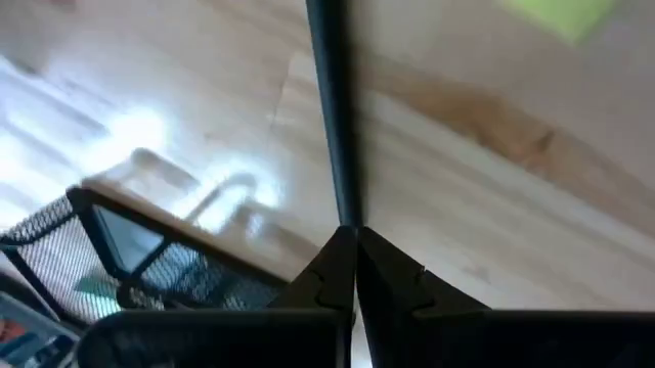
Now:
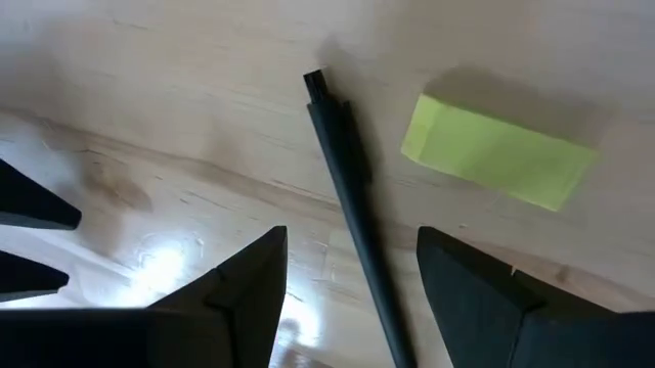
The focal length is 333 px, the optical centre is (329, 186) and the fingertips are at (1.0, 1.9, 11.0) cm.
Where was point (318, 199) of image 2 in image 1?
[282, 7]
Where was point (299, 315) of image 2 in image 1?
[253, 167]
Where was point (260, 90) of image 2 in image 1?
out of view
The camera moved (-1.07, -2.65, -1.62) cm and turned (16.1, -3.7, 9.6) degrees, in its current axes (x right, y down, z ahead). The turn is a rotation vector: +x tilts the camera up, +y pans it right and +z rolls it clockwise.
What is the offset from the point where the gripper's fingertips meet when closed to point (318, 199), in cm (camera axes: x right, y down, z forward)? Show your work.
Same point in image 1: (282, 7)
Lens distortion: small
Corrected for the turn = (282, 7) rotated by (-16.1, 3.7, -9.6) degrees = (288, 122)
Shift in y = 122 − 199 = -77 px
Pixels from centre = 122 − 186 = -64 px
Depth = (focal length × move down − pixels from centre × move ahead) / shift = (333 × (-2.65) − (-64) × (-1.62)) / (-77) = (-882.45 − 103.68) / (-77) = -986.13 / (-77) = 12.8 cm
Right of the camera = (x − centre x) × depth / focal length = (318 − 329) × 12.8 / 333 = -0.4 cm
Down from the camera = (y − centre y) × depth / focal length = (199 − 186) × 12.8 / 333 = 0.5 cm
Offset = (right, down, depth) − fingertips = (-0.4, 0.5, 12.8) − (1.0, 1.9, 11.0) = (-1.4, -1.4, 1.8) cm
Would the fingertips close on that exact spot? no
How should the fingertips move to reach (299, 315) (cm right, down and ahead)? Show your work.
Same point in image 1: (253, 167)
Lens distortion: small
Corrected for the turn = (253, 167) rotated by (-16.1, 3.7, -9.6) degrees = (279, 273)
Shift in y = 273 − 315 = -42 px
Pixels from centre = 273 − 186 = 87 px
Depth = (focal length × move down − pixels from centre × move ahead) / shift = (333 × (-2.65) − 87 × (-1.62)) / (-42) = (-882.45 − (-140.94)) / (-42) = -741.51 / (-42) = 17.7 cm
Right of the camera = (x − centre x) × depth / focal length = (299 − 329) × 17.7 / 333 = -1.6 cm
Down from the camera = (y − centre y) × depth / focal length = (315 − 186) × 17.7 / 333 = 6.9 cm
Offset = (right, down, depth) − fingertips = (-1.6, 6.9, 17.7) − (1.0, 1.9, 11.0) = (-2.6, 5.0, 6.7) cm
Would the fingertips close on that exact spot? no
